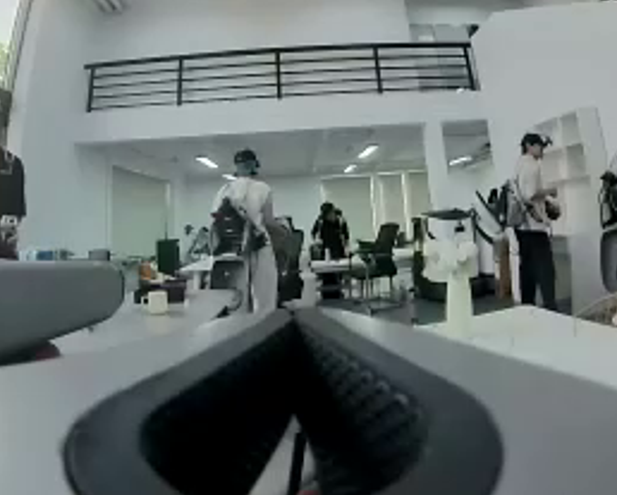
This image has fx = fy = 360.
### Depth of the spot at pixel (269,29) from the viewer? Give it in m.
The depth is 4.89 m.

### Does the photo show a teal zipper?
no

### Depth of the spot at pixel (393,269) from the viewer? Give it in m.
Somewhere near 4.34 m.

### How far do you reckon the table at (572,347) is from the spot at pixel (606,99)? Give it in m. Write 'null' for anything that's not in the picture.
roughly 3.04 m

